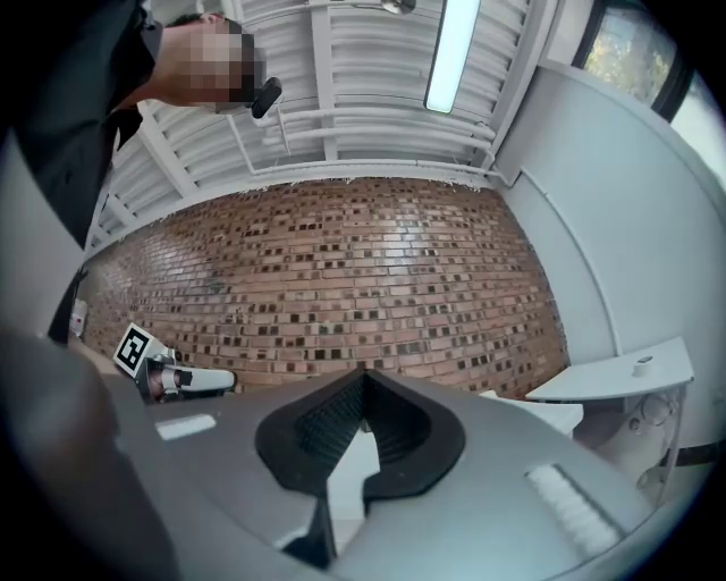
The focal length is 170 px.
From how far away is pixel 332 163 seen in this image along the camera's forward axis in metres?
1.20

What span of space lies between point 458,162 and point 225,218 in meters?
2.44

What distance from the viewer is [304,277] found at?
921 mm

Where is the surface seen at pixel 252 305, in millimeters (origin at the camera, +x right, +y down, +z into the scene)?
(-629, 112, 839)

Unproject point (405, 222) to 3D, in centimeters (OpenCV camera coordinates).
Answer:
(26.8, -42.8, 111.2)

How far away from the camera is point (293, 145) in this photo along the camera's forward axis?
132.1cm

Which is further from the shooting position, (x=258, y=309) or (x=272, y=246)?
(x=272, y=246)

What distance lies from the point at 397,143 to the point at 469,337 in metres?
1.83

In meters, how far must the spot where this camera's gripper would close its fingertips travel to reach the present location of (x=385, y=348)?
0.73

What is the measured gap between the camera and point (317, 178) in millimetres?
1302

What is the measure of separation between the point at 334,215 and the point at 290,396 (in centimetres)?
119.8

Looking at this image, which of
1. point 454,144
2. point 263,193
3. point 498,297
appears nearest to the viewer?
point 498,297

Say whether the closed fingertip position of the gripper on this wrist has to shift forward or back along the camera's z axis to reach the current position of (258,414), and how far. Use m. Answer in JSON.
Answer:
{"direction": "back", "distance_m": 0.060}

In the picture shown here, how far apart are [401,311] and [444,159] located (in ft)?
6.00

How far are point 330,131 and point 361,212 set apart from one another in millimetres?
760

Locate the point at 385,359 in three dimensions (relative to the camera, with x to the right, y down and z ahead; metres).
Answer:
(0.089, 0.349, 0.769)

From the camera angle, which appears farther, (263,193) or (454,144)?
(454,144)

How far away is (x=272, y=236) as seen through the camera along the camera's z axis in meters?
1.03

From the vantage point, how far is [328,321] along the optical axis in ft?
2.72

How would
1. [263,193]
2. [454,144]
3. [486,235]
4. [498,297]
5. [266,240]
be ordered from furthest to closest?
[454,144], [263,193], [486,235], [266,240], [498,297]

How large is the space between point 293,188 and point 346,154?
72.5 cm

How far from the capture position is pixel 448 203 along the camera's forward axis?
1227 millimetres

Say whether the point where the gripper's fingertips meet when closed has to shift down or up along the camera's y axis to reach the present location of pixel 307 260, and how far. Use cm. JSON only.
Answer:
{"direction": "up", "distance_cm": 20.0}

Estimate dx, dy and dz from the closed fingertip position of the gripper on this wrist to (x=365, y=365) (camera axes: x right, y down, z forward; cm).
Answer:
(0.5, 32.2, 64.5)

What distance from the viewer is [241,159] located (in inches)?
49.89

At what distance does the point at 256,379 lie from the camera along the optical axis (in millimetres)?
691

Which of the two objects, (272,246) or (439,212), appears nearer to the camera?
(272,246)
